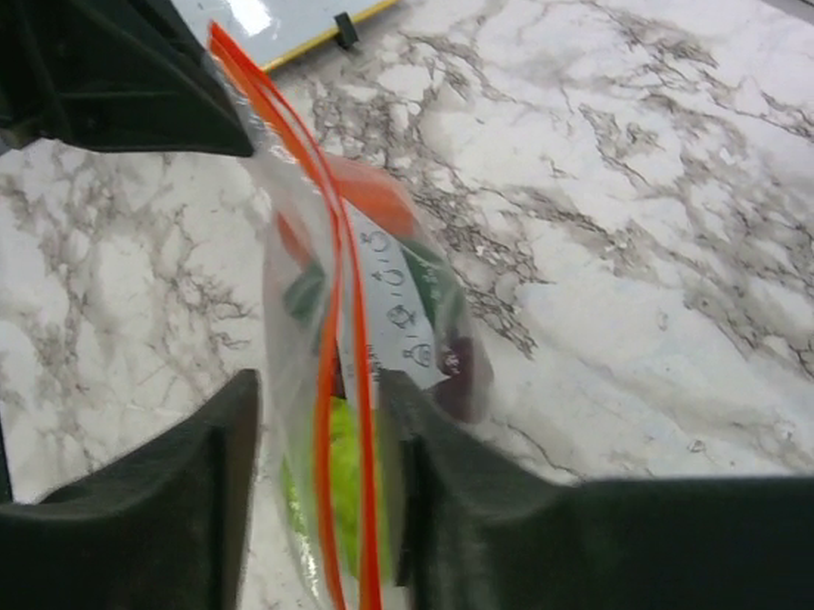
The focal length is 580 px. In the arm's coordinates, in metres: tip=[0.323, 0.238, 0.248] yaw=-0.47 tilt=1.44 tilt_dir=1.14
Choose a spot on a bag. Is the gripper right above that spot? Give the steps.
Bag: at (387, 320)
Going straight down, the gripper lands at: (440, 536)
Offset right in the picture ≈ 0.009 m, ignoring height (the point only appears left of the landing spot because of the viewpoint)
Offset up in the picture ≈ 0.044 m
Picture right, in the arm's axes = (cos(yaw), sin(yaw)) = (cos(-0.47), sin(-0.47)) = (0.892, -0.453)
Picture up, in the arm's axes = (-sin(yaw), cos(yaw)) = (0.453, 0.892)
Move = offset right * picture right + offset up * picture up = 0.009 * (0.892, -0.453) + 0.044 * (0.453, 0.892) = (0.028, 0.035) m
Goal = tip + move = (0.323, 0.238) + (0.028, 0.035) = (0.351, 0.273) m
Length of the move = sqrt(0.028^2 + 0.035^2) = 0.045 m
Lined up (within 0.02 m)? 0.045 >= 0.02, so no
